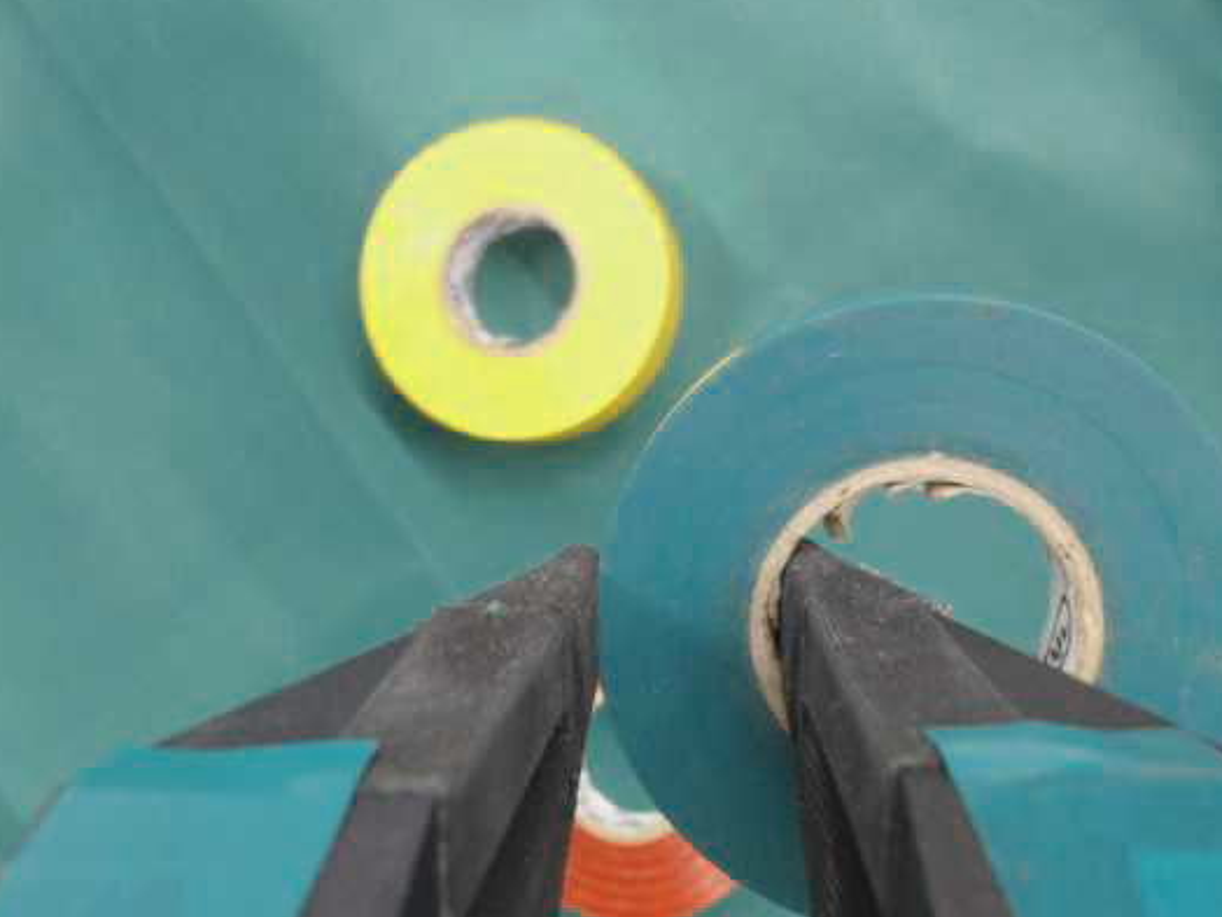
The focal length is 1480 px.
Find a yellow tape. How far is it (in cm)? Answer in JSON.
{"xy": [493, 180], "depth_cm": 35.0}
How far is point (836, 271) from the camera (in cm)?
35.3
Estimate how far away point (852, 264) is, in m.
0.352
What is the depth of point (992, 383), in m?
0.144
